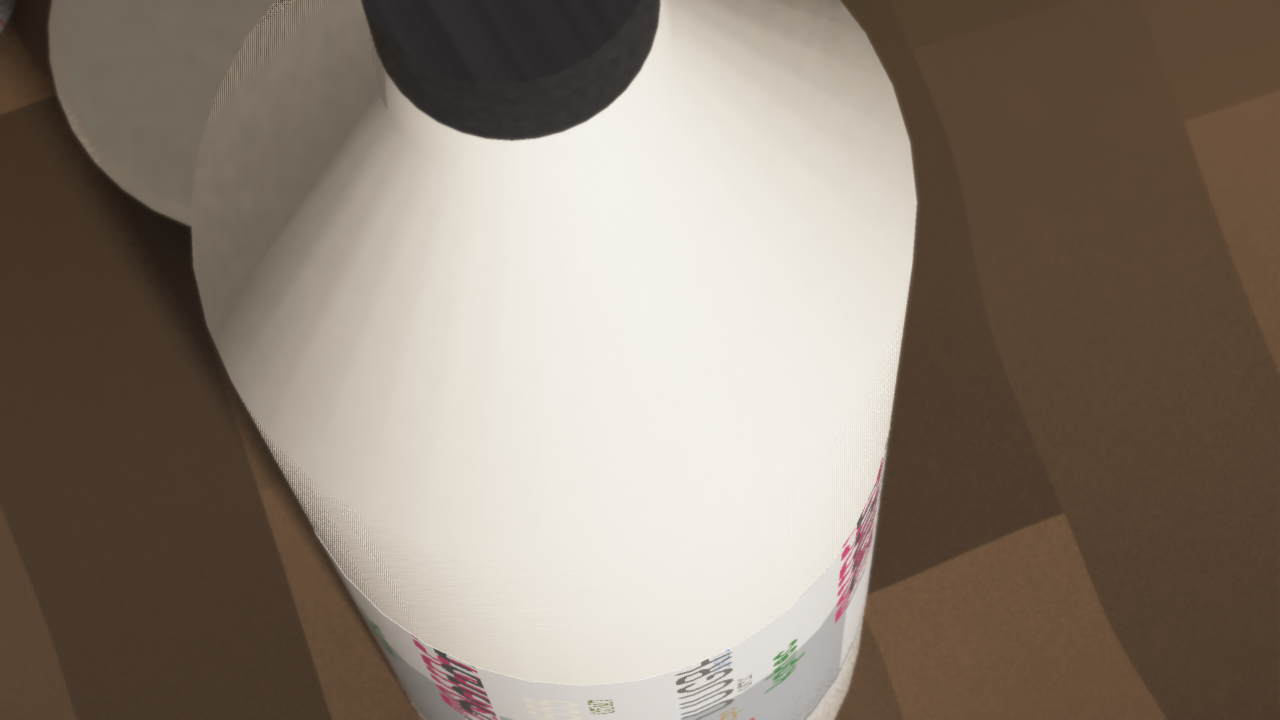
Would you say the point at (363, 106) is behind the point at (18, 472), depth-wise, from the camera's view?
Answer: nope
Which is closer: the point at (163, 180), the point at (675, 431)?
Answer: the point at (675, 431)
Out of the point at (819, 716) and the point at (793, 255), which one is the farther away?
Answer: the point at (819, 716)
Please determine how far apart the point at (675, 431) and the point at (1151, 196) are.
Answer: 28.6 centimeters
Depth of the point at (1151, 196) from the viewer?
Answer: 63.9 centimeters
